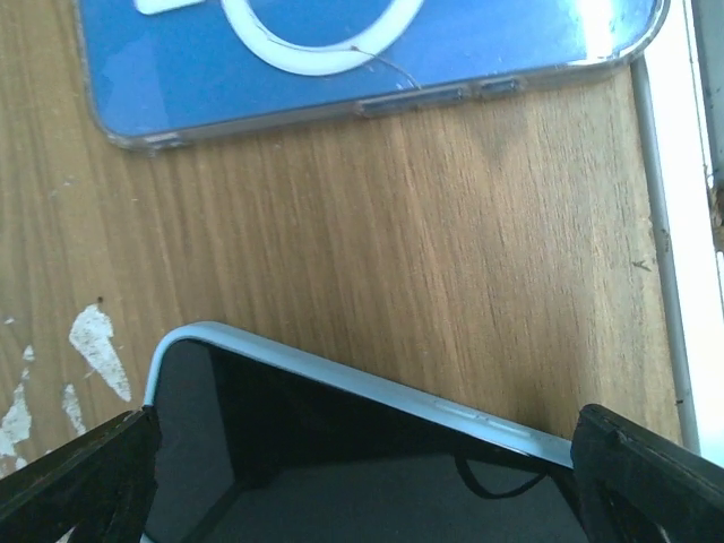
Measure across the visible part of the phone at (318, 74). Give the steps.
True size ≈ 14.2 cm
Endpoints: (86, 74), (609, 74)
Size in the image = 609 − 86 = 523 px
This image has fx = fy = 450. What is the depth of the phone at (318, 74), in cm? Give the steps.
Distance from the camera = focal length × true size ÷ size in the image = 450 × 14.2 ÷ 523 = 12.2 cm
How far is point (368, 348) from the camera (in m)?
0.128
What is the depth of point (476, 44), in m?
0.107
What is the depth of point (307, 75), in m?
0.116
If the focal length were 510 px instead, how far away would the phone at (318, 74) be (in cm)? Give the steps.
Distance from the camera = focal length × true size ÷ size in the image = 510 × 14.2 ÷ 523 = 13.8 cm
